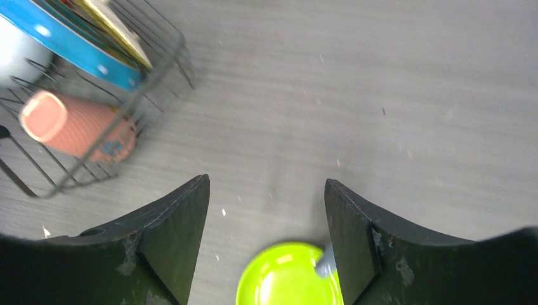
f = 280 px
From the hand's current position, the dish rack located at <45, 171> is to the left.
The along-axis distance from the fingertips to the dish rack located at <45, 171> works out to 16 centimetres.
